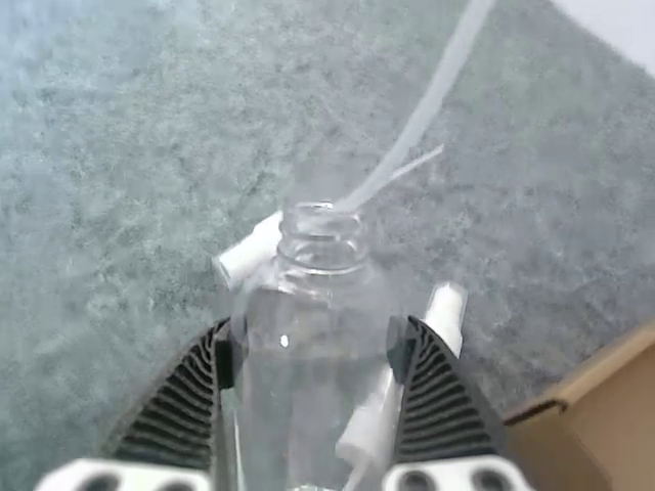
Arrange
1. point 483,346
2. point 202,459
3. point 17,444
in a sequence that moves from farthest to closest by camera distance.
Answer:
1. point 483,346
2. point 17,444
3. point 202,459

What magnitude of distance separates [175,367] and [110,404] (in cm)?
10.7

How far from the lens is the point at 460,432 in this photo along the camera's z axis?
0.087 meters

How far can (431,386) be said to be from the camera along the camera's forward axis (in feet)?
0.322

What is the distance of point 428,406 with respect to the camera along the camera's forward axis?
94 mm

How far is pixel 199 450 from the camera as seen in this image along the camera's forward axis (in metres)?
0.083

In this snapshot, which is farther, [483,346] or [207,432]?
[483,346]

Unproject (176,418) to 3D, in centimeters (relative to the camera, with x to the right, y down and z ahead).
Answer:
(-3.0, 3.3, 8.8)

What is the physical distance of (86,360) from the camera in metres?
0.193

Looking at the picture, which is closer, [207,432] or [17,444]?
[207,432]

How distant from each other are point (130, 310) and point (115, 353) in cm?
2.0

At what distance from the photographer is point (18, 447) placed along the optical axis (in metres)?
0.171

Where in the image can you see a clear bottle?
[311,306]

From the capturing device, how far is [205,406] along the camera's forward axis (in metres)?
0.093

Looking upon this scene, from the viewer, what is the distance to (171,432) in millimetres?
85

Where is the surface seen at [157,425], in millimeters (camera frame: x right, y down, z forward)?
(-33, 33, 86)
